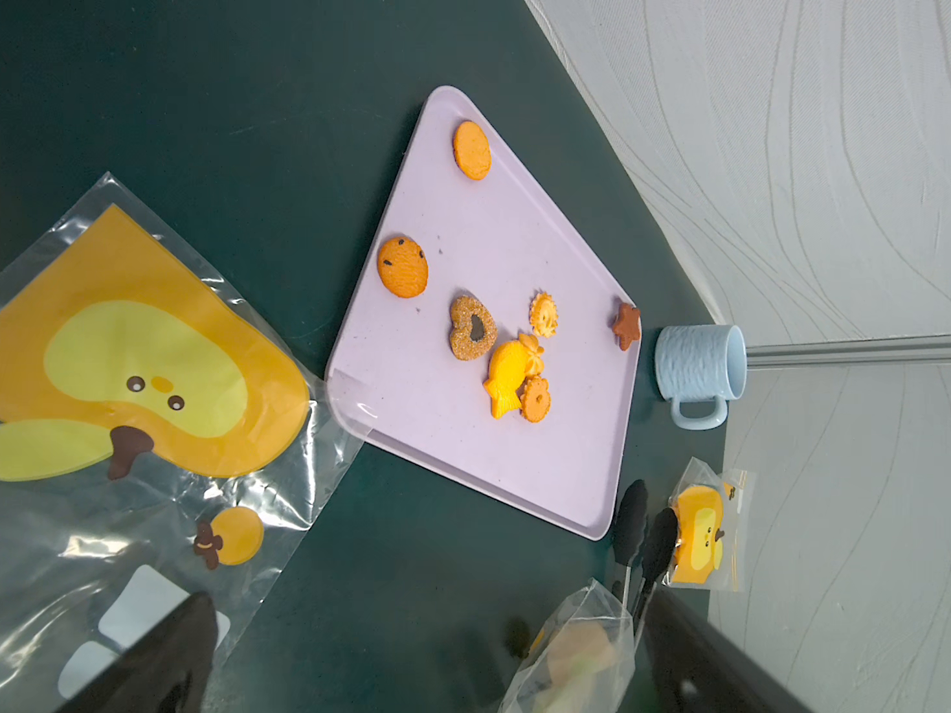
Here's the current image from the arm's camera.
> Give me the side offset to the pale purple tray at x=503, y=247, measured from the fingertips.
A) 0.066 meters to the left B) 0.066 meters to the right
B
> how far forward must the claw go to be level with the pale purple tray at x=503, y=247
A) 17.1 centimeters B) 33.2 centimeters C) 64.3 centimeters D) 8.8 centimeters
B
